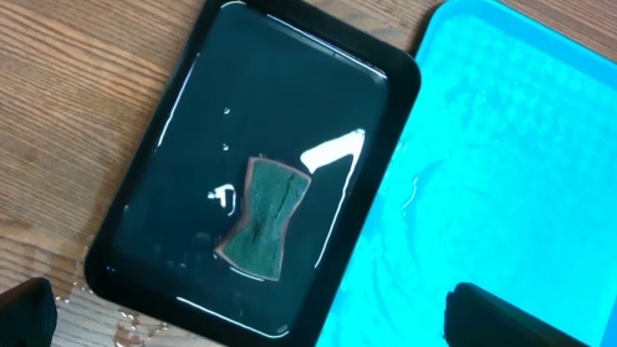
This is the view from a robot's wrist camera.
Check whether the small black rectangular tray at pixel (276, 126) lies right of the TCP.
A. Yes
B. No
A. Yes
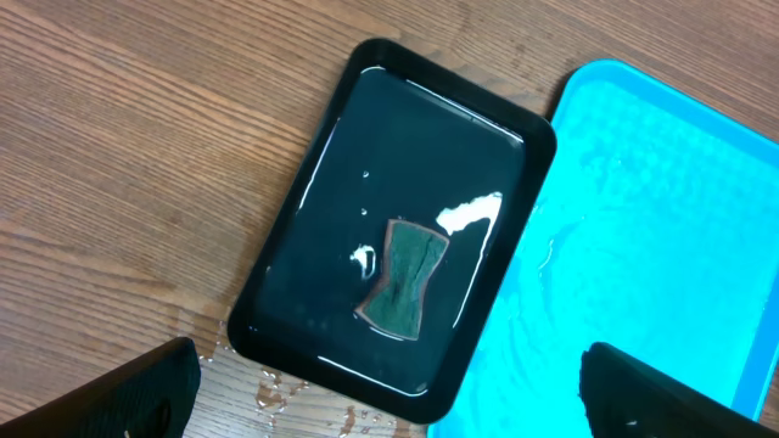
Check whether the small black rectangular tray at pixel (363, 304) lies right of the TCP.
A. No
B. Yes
A. No
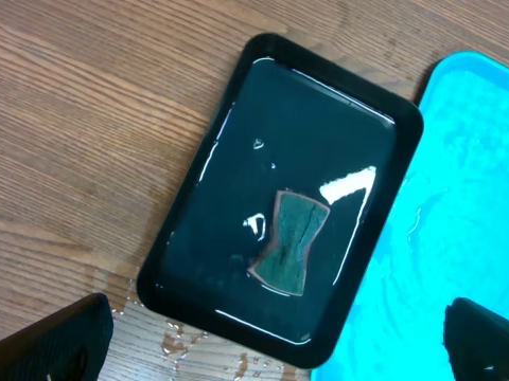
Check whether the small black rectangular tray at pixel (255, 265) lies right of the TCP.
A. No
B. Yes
A. No
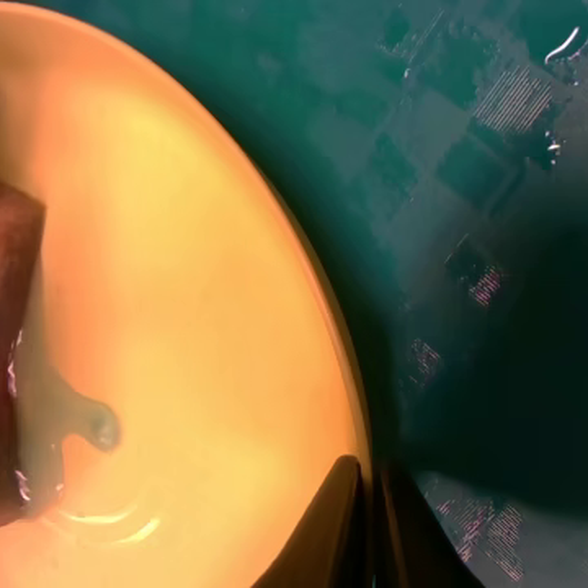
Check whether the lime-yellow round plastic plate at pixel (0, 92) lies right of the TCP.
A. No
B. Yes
A. No
